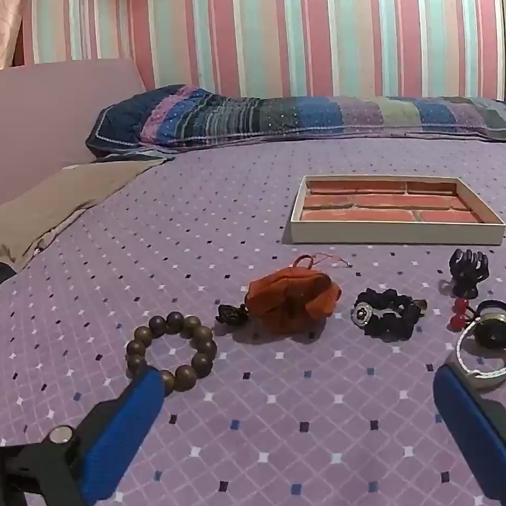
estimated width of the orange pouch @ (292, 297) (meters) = 0.08
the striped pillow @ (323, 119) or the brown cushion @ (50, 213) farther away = striped pillow
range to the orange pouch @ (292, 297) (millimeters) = 300
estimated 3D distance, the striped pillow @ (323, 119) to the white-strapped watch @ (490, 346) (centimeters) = 115
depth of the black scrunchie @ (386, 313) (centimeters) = 31
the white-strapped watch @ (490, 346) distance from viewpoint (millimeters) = 274
